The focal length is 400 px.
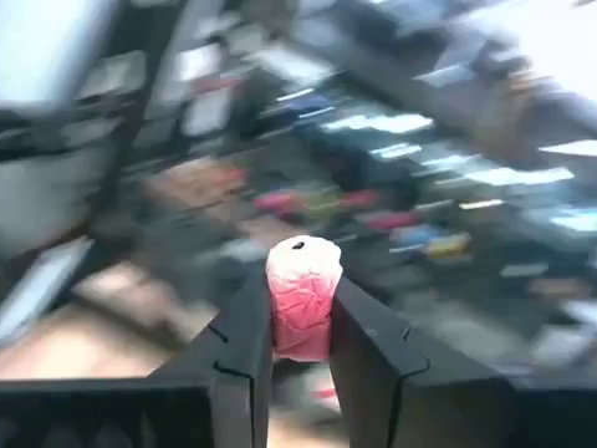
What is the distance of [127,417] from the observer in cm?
3.4

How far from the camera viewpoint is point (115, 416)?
34 mm

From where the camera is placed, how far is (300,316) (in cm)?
10.7

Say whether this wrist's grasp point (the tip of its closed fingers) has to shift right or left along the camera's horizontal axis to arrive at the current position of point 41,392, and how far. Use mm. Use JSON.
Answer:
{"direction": "left", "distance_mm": 23}

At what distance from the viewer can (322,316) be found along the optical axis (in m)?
0.107

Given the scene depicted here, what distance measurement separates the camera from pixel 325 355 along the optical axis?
0.368 ft

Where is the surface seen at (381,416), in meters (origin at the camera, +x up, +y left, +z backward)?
(-0.032, -0.013, -0.068)

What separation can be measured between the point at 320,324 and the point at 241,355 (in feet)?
0.149

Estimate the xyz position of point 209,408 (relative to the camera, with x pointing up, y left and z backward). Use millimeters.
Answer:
(-18, 9, -39)

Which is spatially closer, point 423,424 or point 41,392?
point 41,392

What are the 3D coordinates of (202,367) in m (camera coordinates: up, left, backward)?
(-0.022, 0.015, -0.061)

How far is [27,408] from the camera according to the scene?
33 mm

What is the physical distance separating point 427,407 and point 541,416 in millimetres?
19

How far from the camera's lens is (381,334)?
0.074 metres

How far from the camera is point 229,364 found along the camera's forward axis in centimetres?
6.2

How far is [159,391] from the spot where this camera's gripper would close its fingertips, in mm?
76

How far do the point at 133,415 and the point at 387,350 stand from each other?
0.045m

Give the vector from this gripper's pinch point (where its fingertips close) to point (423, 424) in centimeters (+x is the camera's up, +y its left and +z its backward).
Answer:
(-0.8, -1.6, 5.6)

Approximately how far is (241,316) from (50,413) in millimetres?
47

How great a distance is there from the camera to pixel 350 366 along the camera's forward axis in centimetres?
8.3

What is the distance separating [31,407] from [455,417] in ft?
0.142
